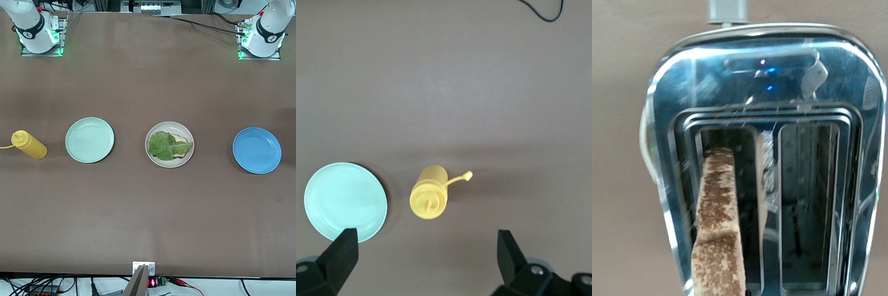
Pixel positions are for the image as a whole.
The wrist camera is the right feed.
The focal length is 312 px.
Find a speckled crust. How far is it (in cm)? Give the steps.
Position in the image: (721, 244)
Endpoints: (692, 266), (744, 261)
Size in pixels = √((744 - 692)² + (266 - 261)²) = 52 px
Physical size ≈ 2.1 cm
Distance = focal length × physical size / size in pixels = 312 × 2.1 / 52 = 12.6 cm
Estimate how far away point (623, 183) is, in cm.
42.0
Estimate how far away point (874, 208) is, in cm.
21.8
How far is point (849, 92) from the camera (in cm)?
17.9
